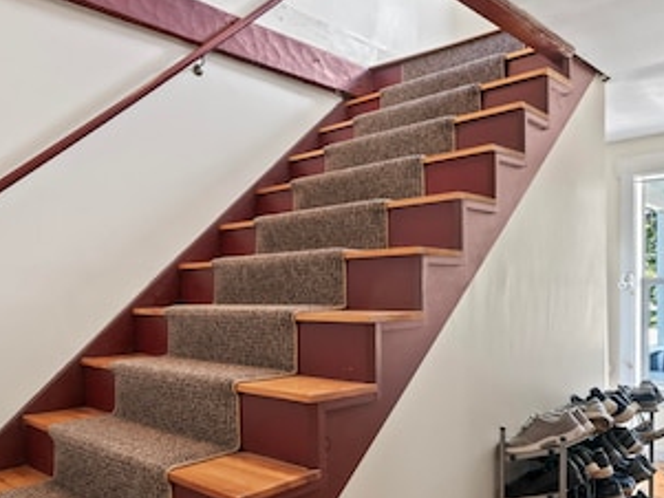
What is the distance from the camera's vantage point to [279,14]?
2.95 m

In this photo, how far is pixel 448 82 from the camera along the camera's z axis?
9.47ft

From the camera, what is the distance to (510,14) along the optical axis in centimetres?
220

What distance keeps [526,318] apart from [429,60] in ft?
5.11

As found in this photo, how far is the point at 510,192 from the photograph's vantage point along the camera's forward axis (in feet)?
7.05

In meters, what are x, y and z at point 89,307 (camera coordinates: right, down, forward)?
(-0.91, 0.22, 2.13)

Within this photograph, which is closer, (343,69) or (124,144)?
(124,144)

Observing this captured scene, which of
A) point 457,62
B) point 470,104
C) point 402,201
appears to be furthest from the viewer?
point 457,62

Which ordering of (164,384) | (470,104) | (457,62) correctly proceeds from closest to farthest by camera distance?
1. (164,384)
2. (470,104)
3. (457,62)

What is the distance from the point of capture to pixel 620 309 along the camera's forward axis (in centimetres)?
415

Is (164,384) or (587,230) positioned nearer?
(164,384)

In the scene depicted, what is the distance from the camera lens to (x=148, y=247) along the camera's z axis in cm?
234

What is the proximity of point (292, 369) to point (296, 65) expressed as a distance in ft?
5.75

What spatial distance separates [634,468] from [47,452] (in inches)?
88.4

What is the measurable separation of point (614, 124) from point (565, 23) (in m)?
1.77

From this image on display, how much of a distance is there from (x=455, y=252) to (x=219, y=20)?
1.55 metres

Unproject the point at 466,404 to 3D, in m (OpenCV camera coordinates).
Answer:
(0.42, 0.50, 1.92)

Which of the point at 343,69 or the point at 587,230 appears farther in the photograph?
the point at 343,69

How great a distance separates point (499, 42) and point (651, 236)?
7.34 ft

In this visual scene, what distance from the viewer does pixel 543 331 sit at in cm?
239

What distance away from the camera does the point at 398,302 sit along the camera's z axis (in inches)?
68.1

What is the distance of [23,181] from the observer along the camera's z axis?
1956mm

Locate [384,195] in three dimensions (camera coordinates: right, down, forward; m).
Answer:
(0.19, -0.19, 2.34)
